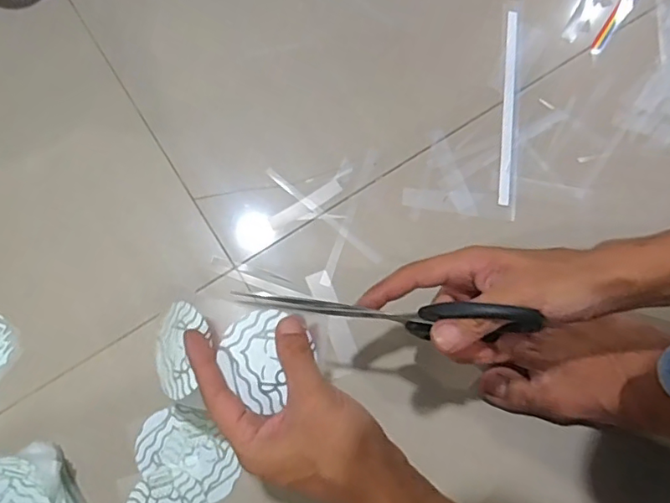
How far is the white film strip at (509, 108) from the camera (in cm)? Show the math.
Edges: (513, 9), (503, 207)
Physical size ~ 20.4 cm
Size in the image = sqrt((513 - 503)**2 + (207 - 9)**2) = 198 px
Focal length ~ 530 px
Distance = focal length * physical size / size in the image = 530 * 20.4 / 198 = 54.6 cm
